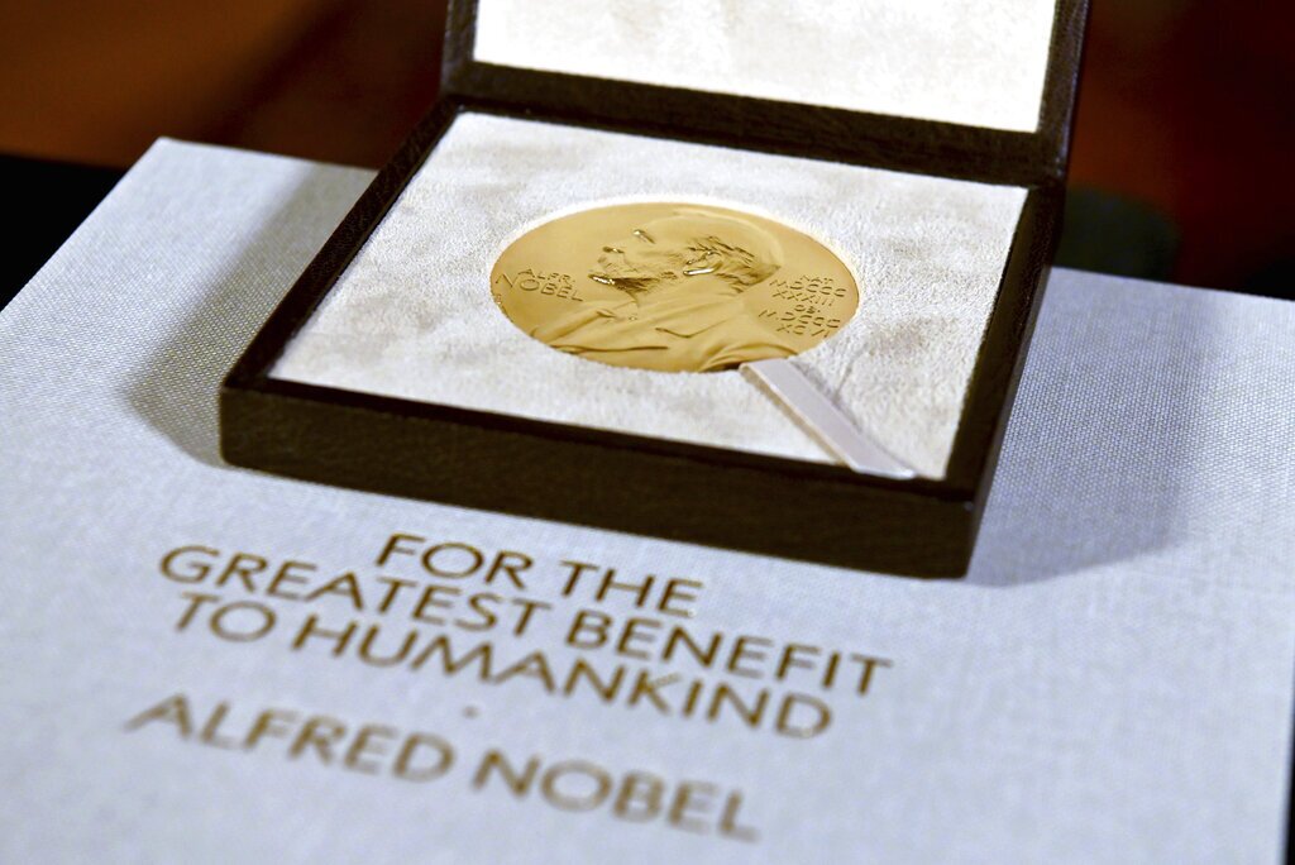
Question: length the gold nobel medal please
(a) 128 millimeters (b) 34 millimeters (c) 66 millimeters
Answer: (c)

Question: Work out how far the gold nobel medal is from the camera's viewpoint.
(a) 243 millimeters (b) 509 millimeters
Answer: (b)

